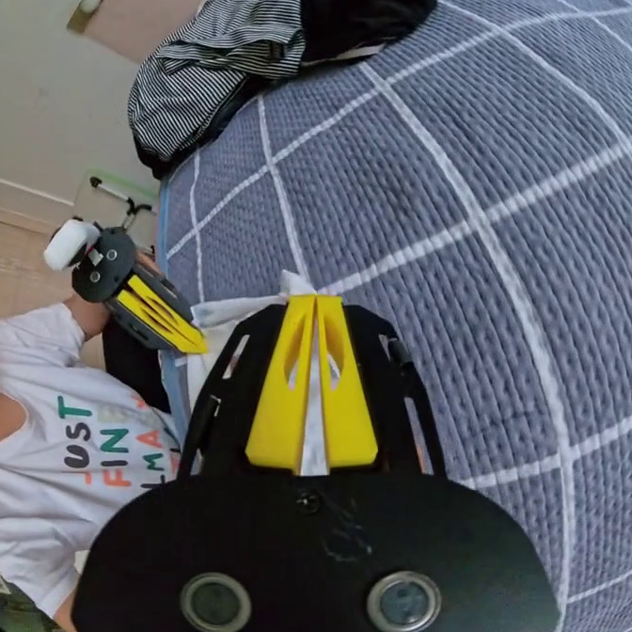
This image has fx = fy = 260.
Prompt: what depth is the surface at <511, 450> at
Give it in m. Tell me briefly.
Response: From the viewpoint of this photo, the surface at <511, 450> is 0.123 metres away.

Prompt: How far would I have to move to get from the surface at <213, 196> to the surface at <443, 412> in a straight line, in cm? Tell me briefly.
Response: As the crow flies, the surface at <213, 196> to the surface at <443, 412> is 33.8 centimetres.

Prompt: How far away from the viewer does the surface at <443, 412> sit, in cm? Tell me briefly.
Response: The distance from the camera to the surface at <443, 412> is 15.0 centimetres.

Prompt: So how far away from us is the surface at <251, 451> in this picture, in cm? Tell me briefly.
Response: The depth of the surface at <251, 451> is 6.2 centimetres.

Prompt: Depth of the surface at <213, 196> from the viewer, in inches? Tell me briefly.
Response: The surface at <213, 196> is at a depth of 11.9 inches.

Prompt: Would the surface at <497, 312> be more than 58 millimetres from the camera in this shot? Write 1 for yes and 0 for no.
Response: 1

